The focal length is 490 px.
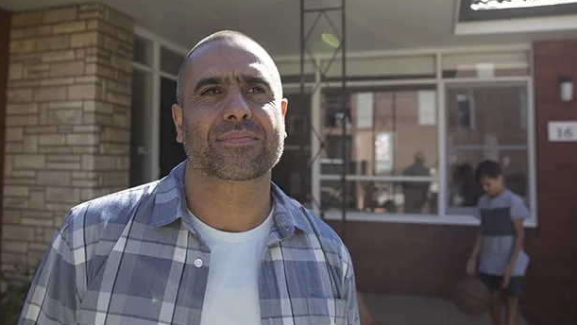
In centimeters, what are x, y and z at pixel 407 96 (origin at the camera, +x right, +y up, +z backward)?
(157, 87, -652)

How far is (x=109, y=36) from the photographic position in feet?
14.4

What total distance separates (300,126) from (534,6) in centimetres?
315

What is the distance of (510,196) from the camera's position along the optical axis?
4.53m

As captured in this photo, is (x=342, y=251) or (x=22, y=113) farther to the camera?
(x=22, y=113)

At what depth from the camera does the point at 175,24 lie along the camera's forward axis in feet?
16.5

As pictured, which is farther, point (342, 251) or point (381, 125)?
point (381, 125)

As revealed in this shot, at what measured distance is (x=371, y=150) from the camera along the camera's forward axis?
6.64 m

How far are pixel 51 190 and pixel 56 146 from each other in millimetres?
390

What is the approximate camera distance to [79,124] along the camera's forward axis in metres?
4.22

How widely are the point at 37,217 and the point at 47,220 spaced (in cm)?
11

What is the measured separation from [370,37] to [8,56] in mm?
3829

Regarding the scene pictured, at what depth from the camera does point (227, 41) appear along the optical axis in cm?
153

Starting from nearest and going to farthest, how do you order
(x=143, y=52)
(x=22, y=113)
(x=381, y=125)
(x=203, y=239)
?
1. (x=203, y=239)
2. (x=22, y=113)
3. (x=143, y=52)
4. (x=381, y=125)

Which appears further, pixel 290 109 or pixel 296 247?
pixel 290 109

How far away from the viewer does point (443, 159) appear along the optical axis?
630 centimetres

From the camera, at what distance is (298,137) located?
6.98m

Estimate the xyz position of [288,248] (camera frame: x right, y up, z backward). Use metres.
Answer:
(0.00, -0.26, -1.49)

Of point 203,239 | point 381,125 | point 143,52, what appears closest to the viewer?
point 203,239

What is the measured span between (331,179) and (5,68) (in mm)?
4112

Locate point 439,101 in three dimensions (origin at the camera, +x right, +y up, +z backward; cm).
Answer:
(193, 78, -631)

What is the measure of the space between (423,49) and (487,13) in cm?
108

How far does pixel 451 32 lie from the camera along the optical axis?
5429mm
